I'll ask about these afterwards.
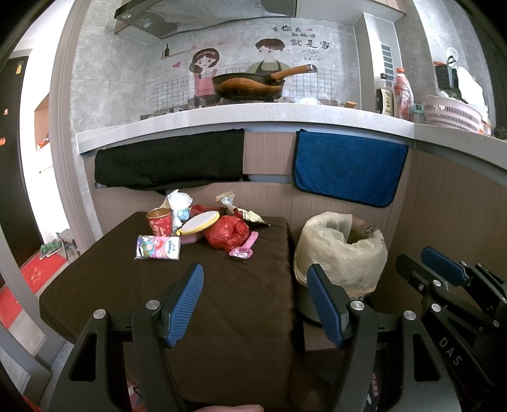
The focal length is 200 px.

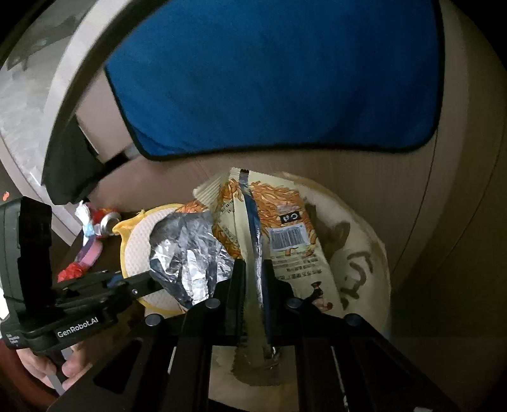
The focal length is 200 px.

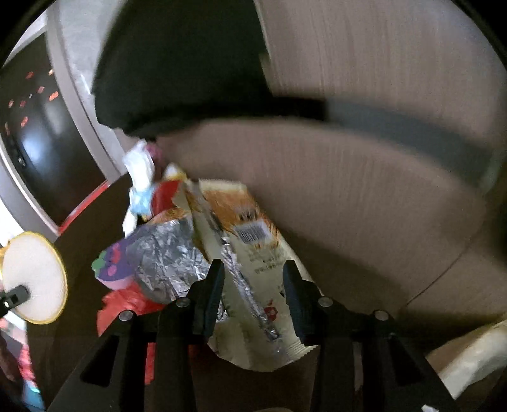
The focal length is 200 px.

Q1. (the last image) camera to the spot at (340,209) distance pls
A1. approx. 13.6 cm

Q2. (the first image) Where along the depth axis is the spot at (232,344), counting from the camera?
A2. approx. 23.9 cm

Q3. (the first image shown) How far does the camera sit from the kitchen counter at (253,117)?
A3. approx. 48.2 cm

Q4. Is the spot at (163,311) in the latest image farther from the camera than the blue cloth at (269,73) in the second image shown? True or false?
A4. false

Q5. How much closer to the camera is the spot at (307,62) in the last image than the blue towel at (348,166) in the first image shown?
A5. 44.0 cm

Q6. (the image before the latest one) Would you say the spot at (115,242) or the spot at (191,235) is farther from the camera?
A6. the spot at (115,242)

